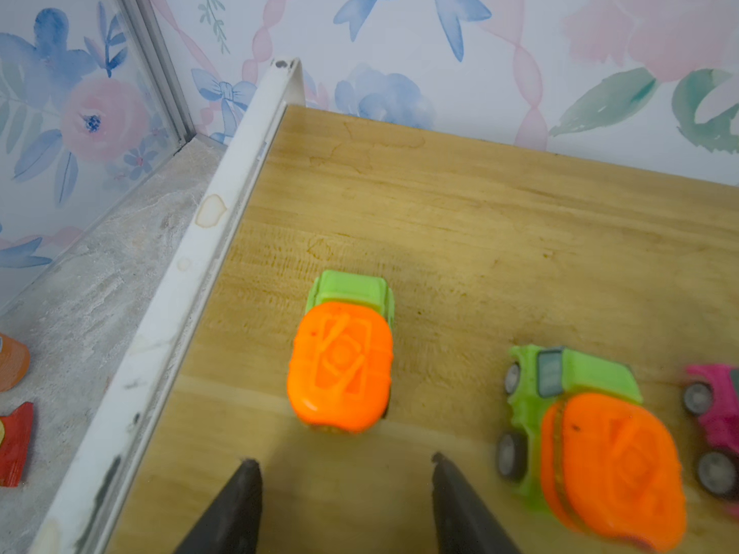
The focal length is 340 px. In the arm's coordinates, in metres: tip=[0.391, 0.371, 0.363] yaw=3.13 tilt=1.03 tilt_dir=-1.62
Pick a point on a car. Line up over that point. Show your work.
Car: at (340, 365)
Where the gripper would land: (341, 481)
Gap right in the image: about -0.001 m
Gap up in the image: about 0.021 m
Image right, in the arm's axes = (cos(yaw), sin(yaw)) = (cos(3.13), sin(3.13)) = (-1.000, 0.012)
Image up, in the arm's axes = (-sin(yaw), cos(yaw)) = (-0.012, -1.000)
Move = gap right * image right + gap up * image up = -0.001 * (-1.000, 0.012) + 0.021 * (-0.012, -1.000) = (0.001, -0.021) m
Goal = tip + move = (0.391, 0.371) + (0.001, -0.021) = (0.392, 0.350) m
Distance to move = sqrt(0.001^2 + (-0.021)^2) = 0.021 m
Lined up already (within 0.02 m)? 0.021 >= 0.02, so no
